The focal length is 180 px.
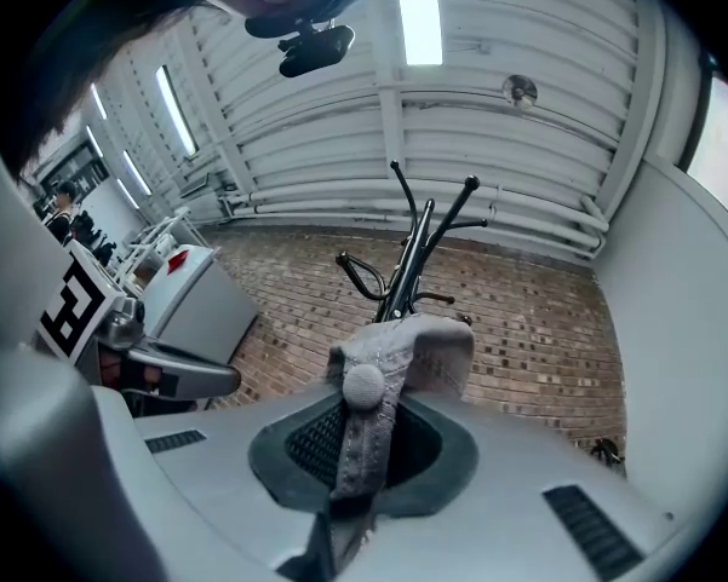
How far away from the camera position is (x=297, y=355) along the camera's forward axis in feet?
3.420

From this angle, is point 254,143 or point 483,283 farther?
point 254,143

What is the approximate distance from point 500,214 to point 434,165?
2.256 feet

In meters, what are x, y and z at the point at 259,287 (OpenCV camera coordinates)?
(-0.877, -0.031, 1.433)

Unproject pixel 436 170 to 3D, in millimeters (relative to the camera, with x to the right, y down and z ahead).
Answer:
(613, -1039, 1331)

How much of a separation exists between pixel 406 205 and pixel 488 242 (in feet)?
2.513

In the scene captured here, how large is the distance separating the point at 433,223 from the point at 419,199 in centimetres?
22.6

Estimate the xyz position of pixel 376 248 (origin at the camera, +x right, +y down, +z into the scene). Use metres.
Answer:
(0.098, -0.347, 1.471)

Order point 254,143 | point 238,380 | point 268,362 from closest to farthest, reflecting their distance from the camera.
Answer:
point 238,380 → point 268,362 → point 254,143

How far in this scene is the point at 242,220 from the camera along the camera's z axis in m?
2.241

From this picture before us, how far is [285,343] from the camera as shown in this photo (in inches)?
43.41

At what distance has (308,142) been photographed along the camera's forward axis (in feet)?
4.778

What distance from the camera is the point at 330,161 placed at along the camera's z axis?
61.90 inches

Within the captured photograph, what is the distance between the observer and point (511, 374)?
0.757 m

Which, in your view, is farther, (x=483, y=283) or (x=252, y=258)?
(x=252, y=258)

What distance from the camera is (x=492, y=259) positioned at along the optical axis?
121.7cm

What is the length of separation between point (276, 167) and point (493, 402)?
9.154 ft

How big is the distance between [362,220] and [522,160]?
1.472 m

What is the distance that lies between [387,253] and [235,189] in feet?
7.776

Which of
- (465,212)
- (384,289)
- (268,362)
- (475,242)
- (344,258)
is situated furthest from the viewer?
(475,242)

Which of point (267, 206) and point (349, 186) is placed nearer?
point (349, 186)

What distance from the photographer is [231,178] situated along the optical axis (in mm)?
2009

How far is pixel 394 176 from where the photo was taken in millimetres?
1333
